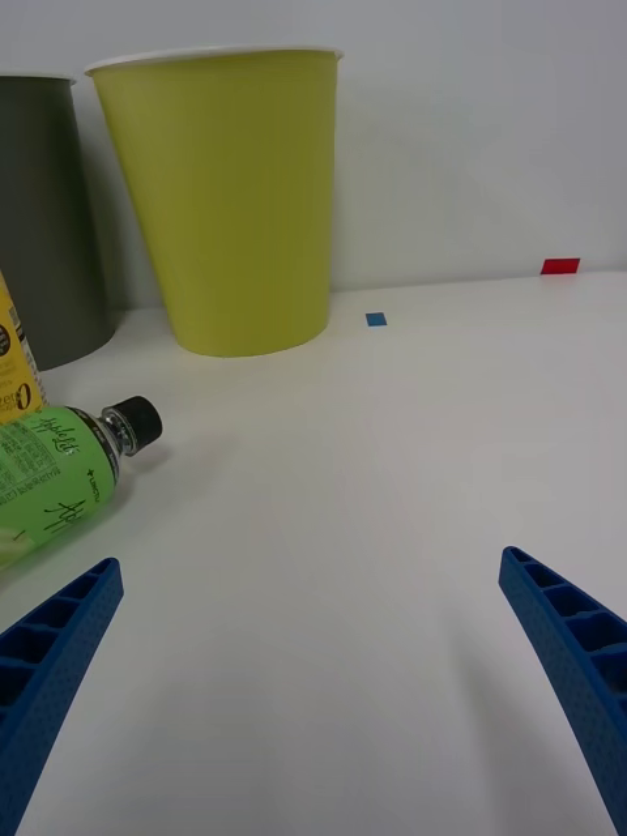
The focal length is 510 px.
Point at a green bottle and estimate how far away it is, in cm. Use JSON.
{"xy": [51, 472], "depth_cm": 24.3}
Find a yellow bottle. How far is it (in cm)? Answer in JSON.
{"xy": [20, 387], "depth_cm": 33.2}
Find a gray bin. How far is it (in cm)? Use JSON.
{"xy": [48, 254], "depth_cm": 43.4}
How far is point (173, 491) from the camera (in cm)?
30.2
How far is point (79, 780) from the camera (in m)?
0.171
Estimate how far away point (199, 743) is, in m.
0.178
